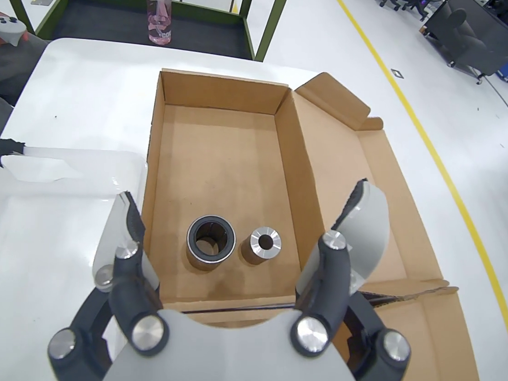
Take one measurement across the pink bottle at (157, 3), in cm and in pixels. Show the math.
Physical span: about 7.2 cm
Edges: (147, 3), (171, 3)
Span in the image = 171 - 147 = 24 px
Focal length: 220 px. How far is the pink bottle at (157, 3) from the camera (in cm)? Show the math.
Depth = focal length * physical span / span in the image = 220 * 7.2 / 24 = 66.0 cm
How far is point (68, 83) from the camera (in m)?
0.366
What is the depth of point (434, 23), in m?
2.703
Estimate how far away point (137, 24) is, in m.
0.753
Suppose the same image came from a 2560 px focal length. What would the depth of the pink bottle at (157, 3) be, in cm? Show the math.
Depth = focal length * physical span / span in the image = 2560 * 7.2 / 24 = 768.0 cm
